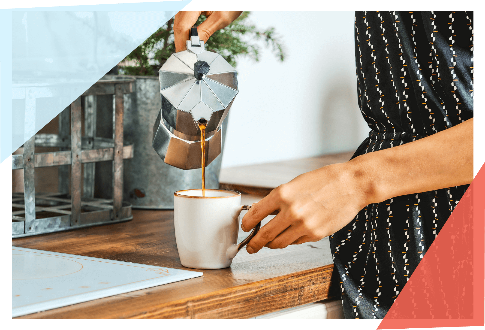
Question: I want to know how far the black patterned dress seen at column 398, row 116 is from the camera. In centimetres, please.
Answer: 99.6

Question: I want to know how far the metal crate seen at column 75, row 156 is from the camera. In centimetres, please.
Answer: 119.4

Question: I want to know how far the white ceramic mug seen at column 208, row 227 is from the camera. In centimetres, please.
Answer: 92.1

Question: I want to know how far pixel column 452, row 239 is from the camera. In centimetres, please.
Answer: 94.5

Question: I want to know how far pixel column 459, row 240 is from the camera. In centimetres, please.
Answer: 94.8

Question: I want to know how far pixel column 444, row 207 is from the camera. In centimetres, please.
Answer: 94.4

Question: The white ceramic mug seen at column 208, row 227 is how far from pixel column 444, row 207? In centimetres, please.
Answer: 29.1

